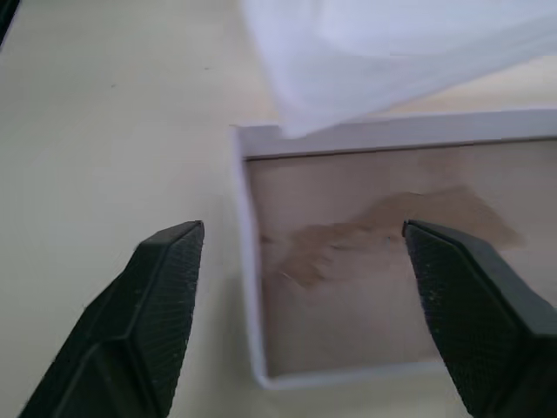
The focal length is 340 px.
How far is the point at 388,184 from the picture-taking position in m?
0.16

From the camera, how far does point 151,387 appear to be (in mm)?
61

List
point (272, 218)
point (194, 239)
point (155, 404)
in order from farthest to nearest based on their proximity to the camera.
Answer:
point (272, 218), point (194, 239), point (155, 404)

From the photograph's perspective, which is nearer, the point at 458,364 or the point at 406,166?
the point at 458,364

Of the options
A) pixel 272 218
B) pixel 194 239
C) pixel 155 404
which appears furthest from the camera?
pixel 272 218

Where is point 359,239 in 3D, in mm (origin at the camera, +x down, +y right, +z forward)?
(12, 35, 140)

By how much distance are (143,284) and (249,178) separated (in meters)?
0.09

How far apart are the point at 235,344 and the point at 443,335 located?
0.06 metres

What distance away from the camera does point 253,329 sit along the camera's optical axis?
114 millimetres

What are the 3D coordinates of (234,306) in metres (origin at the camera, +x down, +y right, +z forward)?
(0.034, -0.014, 0.119)

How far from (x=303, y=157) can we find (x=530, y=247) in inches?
4.11

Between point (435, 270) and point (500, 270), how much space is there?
0.02m

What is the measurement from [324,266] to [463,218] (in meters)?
0.07

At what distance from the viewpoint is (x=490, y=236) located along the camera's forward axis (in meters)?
0.14

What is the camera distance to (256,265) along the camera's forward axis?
131 mm

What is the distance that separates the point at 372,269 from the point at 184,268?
79 mm

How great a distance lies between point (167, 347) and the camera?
67 millimetres

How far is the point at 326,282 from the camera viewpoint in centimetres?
12.8

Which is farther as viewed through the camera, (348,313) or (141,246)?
(348,313)

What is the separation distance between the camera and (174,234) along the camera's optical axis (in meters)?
0.08

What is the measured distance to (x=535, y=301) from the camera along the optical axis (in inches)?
2.33

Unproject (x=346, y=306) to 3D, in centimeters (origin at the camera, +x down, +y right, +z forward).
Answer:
(3.5, 2.6, 12.3)
